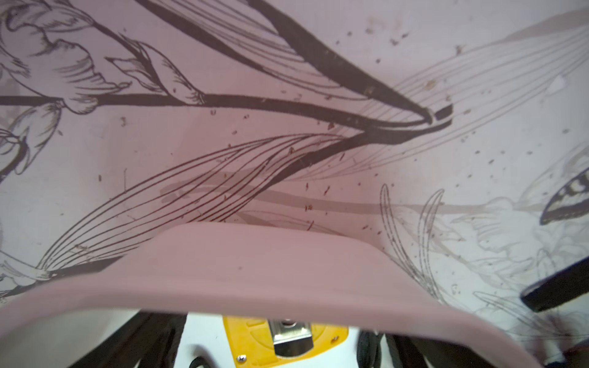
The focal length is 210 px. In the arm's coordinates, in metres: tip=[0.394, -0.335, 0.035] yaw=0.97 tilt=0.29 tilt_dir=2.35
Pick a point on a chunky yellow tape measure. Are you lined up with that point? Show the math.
Chunky yellow tape measure: at (254, 341)
Where the gripper would land: (284, 270)
Error right in the image ≈ -0.016 m
Error up in the image ≈ -0.032 m
Image right, in the arm's axes = (cos(yaw), sin(yaw)) = (cos(0.97), sin(0.97)) = (0.565, 0.825)
Image up, in the arm's axes = (-sin(yaw), cos(yaw)) = (-0.825, 0.565)
Move = error right × image right + error up × image up = -0.016 × (0.565, 0.825) + (-0.032) × (-0.825, 0.565) = (0.017, -0.031) m
Goal = tip + move = (0.394, -0.335) + (0.017, -0.031) = (0.411, -0.366) m
Length of the move = √(0.017² + (-0.031)²) = 0.035 m
Lined up (within 0.02 m)? 0.035 ≥ 0.02, so no
